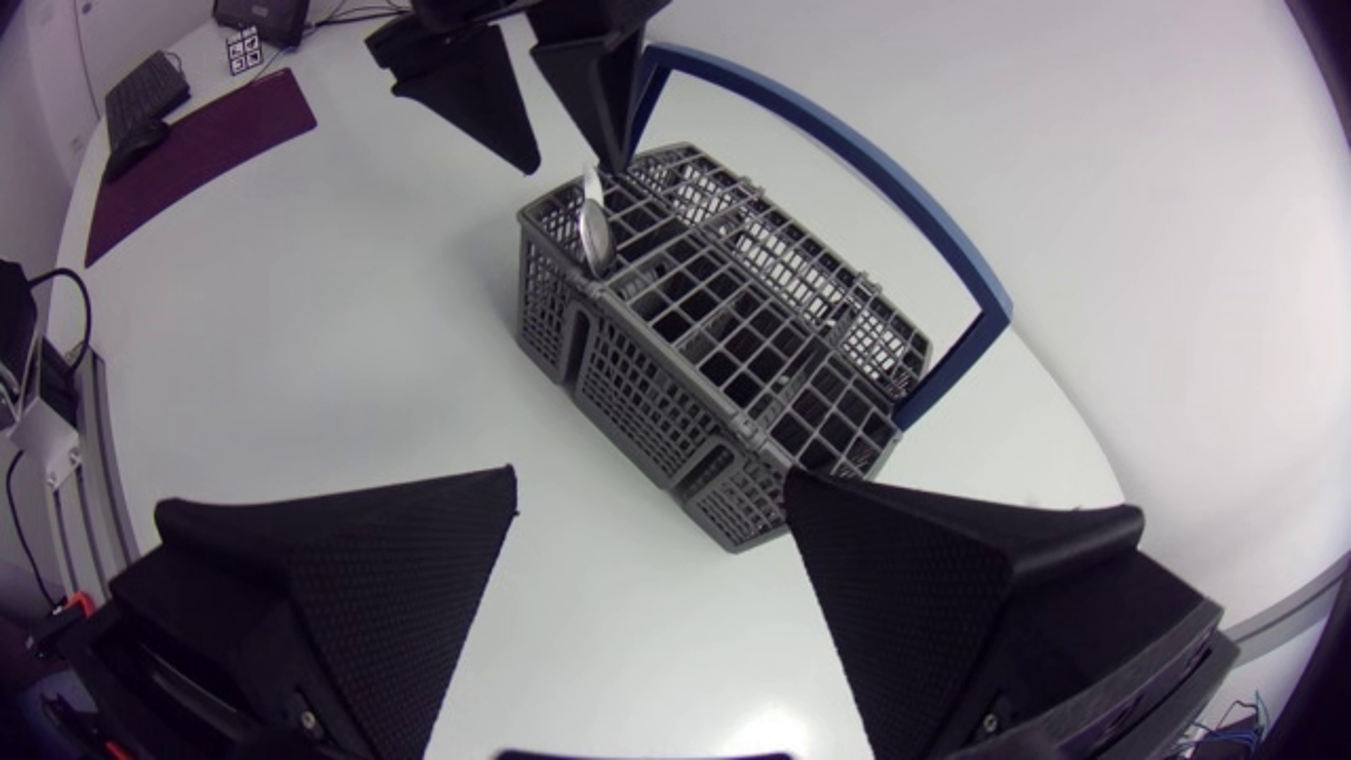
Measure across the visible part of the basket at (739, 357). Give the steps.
Actual size ≈ 17.8 cm
Edge pixels: (606, 433), (807, 231)
Size in pixels = √((807 − 606)² + (433 − 231)²) = 285 px
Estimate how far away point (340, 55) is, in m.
0.503
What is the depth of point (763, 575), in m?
0.285
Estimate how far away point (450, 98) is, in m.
0.179
